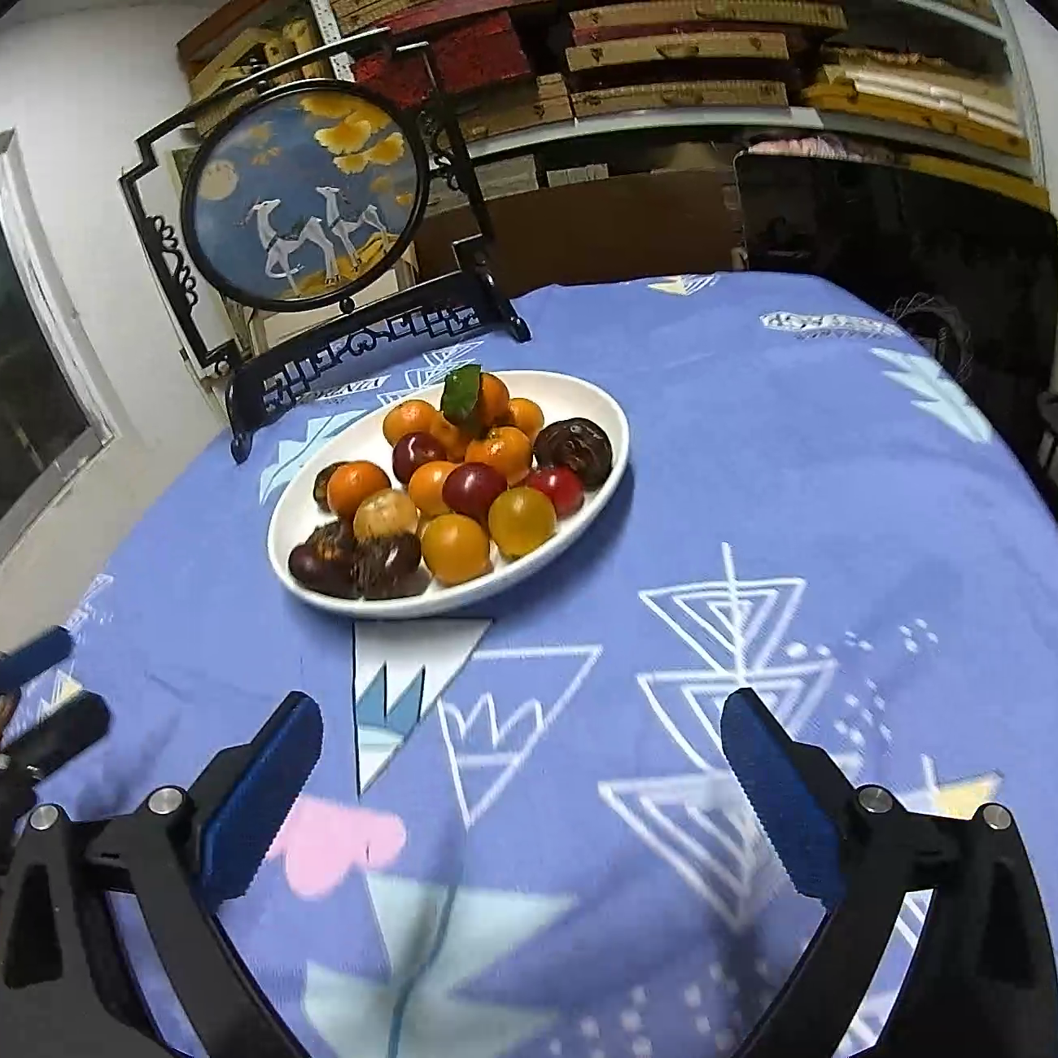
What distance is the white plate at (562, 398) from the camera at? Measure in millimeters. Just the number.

374

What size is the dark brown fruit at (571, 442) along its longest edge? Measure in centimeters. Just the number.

4.8

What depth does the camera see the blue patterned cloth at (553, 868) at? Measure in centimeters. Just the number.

16.5

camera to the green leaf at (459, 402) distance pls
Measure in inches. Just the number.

12.1

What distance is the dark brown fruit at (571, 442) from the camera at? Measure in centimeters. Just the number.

28.6

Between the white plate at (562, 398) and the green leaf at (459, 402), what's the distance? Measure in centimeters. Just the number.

10.0

